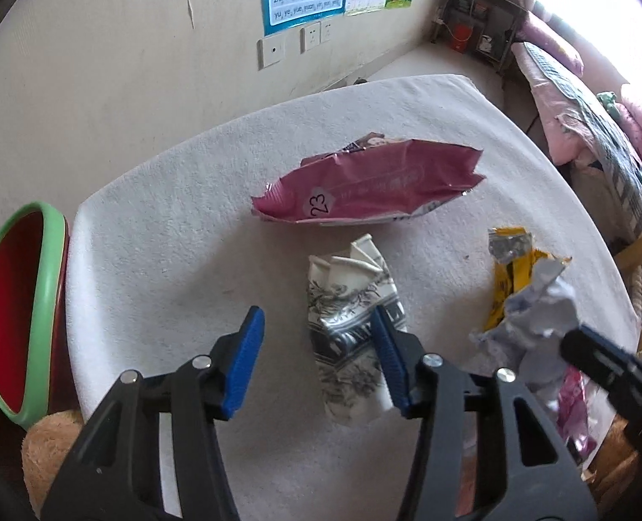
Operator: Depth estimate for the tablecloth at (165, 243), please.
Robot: 161 mm
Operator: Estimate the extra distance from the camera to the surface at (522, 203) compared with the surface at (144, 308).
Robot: 54 mm
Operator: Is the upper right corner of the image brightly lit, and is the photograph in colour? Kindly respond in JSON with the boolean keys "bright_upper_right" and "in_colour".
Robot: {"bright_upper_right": true, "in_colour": true}
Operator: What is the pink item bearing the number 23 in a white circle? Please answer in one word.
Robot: Wrapper
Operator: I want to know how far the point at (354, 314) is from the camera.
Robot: 111 mm
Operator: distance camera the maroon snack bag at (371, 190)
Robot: 143 mm
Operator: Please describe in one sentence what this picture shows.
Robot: Black gripper jaws with blue tips reach over a white cloth-covered surface strewn with crumpled wrappers, with bedding visible in the background.
